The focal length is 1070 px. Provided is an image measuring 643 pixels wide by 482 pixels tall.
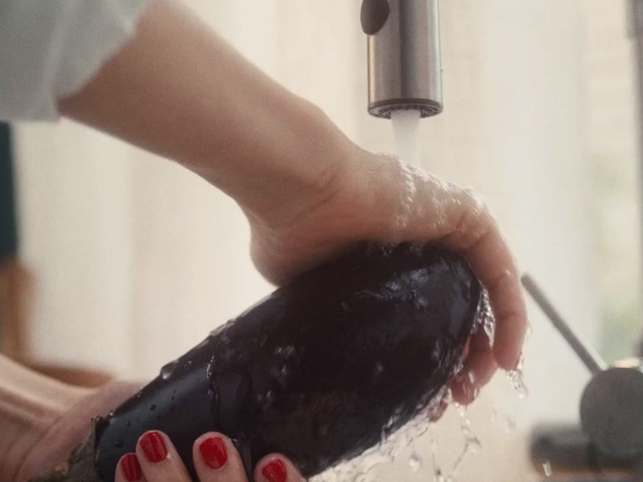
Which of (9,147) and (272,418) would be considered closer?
(272,418)

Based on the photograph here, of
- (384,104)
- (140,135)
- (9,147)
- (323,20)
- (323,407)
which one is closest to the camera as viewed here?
(140,135)

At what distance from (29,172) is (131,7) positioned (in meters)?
1.33

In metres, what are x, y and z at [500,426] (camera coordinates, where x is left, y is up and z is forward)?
(-0.16, -0.16, 0.95)

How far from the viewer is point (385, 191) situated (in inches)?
20.6

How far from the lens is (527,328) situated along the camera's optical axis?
2.05 ft

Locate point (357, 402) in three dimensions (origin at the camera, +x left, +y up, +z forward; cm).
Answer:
(-2, -8, 50)

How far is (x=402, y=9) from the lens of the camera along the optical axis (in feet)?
1.97

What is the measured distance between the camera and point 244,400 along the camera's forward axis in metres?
0.51

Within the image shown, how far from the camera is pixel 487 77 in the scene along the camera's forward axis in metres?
1.03

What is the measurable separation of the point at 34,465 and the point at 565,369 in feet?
1.78

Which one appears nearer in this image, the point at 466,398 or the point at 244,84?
the point at 244,84

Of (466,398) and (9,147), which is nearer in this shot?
(466,398)

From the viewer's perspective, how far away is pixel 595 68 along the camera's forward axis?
44.7 inches

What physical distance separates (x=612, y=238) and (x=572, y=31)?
0.22 meters

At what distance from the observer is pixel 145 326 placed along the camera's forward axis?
127 cm

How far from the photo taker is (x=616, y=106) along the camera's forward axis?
3.70 feet

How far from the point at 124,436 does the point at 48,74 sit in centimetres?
26

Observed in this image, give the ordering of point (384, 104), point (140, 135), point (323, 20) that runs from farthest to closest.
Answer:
point (323, 20)
point (384, 104)
point (140, 135)

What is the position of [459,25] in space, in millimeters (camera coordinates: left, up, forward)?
(-129, 201, 1007)

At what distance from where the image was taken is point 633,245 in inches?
44.5

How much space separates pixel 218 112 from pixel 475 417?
0.62m

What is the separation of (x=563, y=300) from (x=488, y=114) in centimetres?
21
